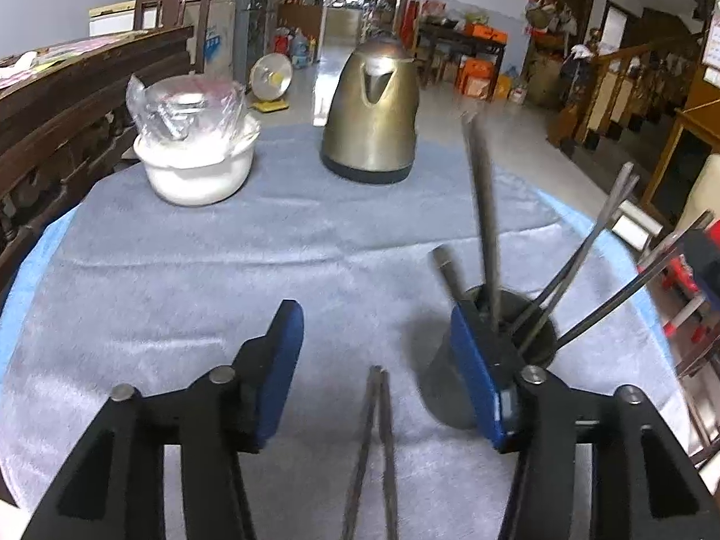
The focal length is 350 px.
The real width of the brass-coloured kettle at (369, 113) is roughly 13 cm.
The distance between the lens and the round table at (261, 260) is 37 cm.
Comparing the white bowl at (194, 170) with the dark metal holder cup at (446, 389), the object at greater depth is the white bowl.
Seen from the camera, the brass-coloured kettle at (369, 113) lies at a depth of 49 cm.
